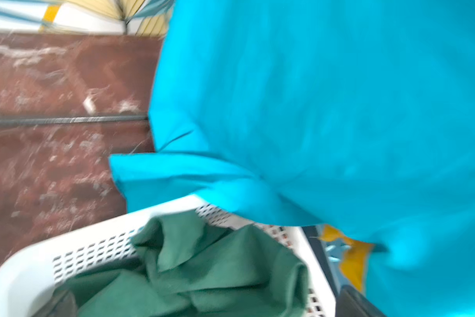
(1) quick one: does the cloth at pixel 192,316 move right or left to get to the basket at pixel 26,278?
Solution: left
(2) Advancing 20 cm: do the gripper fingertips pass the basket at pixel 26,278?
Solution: Yes.
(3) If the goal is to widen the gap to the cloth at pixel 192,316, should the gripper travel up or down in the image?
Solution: up
